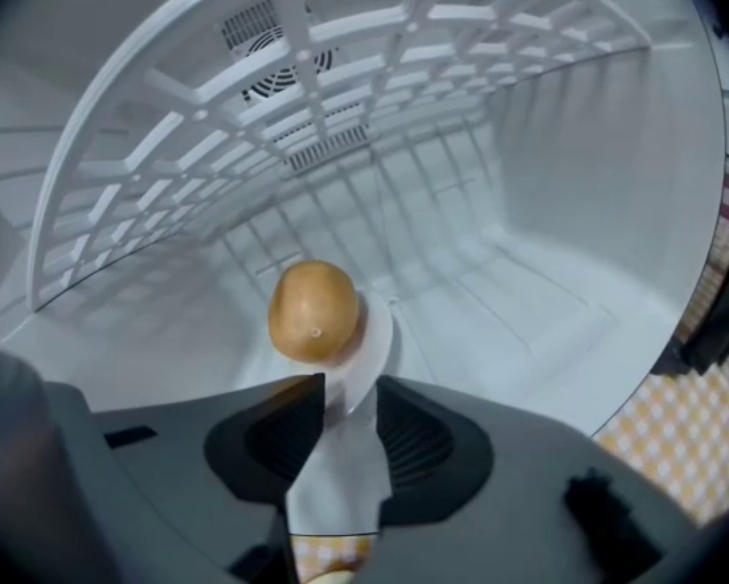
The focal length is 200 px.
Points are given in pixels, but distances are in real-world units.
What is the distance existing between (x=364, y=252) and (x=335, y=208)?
54mm

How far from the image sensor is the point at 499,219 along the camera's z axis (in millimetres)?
206

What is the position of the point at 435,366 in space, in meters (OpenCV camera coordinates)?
(0.049, 0.051, 0.130)

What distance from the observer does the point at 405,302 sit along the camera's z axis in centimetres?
19.3

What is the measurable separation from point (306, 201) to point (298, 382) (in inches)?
6.16

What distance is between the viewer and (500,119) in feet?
0.438

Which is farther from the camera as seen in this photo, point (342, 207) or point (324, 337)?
point (342, 207)

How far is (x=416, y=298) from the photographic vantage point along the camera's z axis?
19.1cm

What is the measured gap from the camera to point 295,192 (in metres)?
0.169

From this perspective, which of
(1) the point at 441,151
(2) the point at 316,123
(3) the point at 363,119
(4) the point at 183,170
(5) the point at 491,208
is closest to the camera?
(4) the point at 183,170

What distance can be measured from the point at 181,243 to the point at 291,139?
0.153m

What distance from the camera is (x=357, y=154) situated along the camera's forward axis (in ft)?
0.527

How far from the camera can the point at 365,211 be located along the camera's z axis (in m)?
0.187

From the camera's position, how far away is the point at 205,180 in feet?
0.283

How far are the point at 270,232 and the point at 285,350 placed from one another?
12.2 centimetres

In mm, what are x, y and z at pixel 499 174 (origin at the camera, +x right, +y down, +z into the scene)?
(152, -127, 177)

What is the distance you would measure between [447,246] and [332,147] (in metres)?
0.161

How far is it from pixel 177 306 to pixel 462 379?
0.229 meters

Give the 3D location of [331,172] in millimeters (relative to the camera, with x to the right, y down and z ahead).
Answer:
(-30, -111, 166)

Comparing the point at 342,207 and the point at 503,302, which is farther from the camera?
the point at 342,207

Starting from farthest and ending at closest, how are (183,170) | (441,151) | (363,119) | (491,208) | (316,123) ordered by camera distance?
1. (491,208)
2. (441,151)
3. (363,119)
4. (316,123)
5. (183,170)

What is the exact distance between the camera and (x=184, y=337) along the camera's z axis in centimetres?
13.3

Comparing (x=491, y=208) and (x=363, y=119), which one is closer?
(x=363, y=119)
